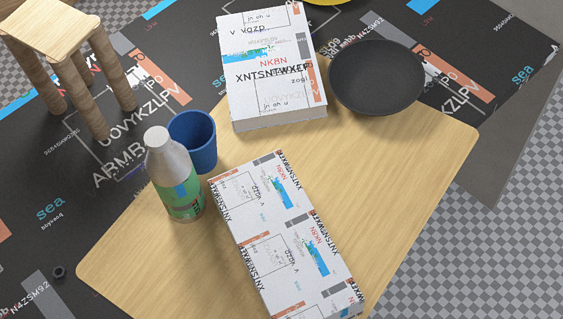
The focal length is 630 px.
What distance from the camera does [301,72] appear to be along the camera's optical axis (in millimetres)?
956

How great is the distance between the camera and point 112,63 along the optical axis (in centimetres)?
88.7

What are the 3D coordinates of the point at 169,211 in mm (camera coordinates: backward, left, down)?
(-851, 152, 71)

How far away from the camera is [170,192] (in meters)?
0.792

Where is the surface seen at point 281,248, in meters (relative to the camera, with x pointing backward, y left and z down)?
(-0.779, 0.000, 0.111)

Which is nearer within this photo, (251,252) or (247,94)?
(251,252)

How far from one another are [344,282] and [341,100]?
0.297 m

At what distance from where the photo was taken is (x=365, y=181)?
888mm

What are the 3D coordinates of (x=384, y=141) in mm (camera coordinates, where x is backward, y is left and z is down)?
(-919, -152, -26)

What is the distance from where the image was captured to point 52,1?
85.3cm

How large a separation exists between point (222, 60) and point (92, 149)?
24.1 centimetres

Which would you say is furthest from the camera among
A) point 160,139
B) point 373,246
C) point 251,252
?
point 373,246

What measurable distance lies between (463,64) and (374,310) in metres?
0.675

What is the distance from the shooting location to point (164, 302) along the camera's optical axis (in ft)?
2.683

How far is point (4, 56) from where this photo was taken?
6.286ft

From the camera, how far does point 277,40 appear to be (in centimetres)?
99.2

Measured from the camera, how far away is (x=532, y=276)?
1452mm

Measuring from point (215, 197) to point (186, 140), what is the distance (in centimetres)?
12.7

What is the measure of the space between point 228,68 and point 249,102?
2.94 inches

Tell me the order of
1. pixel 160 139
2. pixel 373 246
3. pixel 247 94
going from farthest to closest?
pixel 247 94 → pixel 373 246 → pixel 160 139

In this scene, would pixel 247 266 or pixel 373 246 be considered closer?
pixel 247 266

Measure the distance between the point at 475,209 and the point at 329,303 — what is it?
91.4 cm
